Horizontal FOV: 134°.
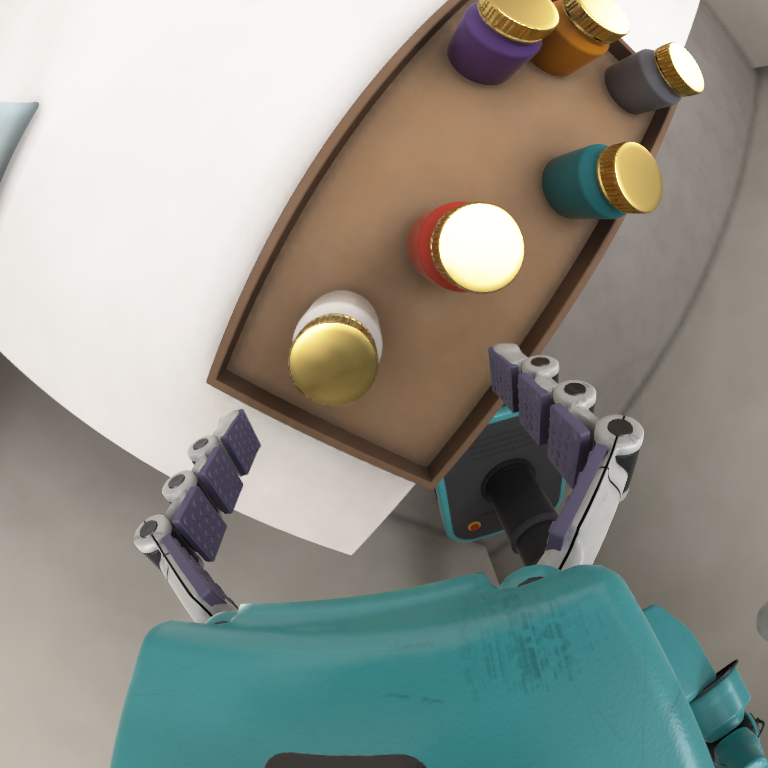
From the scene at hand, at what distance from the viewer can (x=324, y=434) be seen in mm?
261

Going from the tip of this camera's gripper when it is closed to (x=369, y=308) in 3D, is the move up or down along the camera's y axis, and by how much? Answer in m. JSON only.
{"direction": "up", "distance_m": 0.057}

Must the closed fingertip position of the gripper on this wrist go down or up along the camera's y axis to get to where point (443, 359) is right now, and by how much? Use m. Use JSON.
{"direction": "up", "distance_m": 0.027}

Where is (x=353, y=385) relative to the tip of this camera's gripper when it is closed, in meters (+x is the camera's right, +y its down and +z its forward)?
(-0.009, -0.006, 0.025)

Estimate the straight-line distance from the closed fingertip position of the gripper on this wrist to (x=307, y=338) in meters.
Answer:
0.045

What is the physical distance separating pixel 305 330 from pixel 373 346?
3.5 cm

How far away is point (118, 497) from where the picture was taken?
26.65 inches

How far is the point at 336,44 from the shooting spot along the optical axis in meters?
0.157

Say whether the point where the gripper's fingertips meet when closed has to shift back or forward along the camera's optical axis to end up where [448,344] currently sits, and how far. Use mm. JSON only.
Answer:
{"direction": "forward", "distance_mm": 111}

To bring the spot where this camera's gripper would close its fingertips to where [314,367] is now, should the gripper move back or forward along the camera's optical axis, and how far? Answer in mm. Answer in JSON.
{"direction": "forward", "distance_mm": 19}

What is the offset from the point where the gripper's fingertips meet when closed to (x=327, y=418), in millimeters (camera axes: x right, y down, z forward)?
(-41, 23, 132)

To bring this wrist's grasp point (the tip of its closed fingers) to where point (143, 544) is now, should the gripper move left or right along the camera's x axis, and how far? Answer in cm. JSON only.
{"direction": "left", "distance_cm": 6.6}

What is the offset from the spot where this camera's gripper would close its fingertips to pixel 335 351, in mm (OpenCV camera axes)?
(-17, -24, 16)

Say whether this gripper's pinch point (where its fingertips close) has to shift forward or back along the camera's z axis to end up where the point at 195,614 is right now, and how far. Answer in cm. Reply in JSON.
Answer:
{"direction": "back", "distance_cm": 9.1}

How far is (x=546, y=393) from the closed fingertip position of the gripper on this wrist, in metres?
0.079

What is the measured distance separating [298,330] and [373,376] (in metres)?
0.055

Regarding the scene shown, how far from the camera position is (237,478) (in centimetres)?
12.5

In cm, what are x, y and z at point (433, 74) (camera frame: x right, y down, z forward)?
(3.8, -23.5, 17.0)

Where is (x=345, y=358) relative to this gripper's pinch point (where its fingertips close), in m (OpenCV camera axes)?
(-0.012, -0.020, 0.018)

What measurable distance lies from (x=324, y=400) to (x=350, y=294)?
8.4 cm
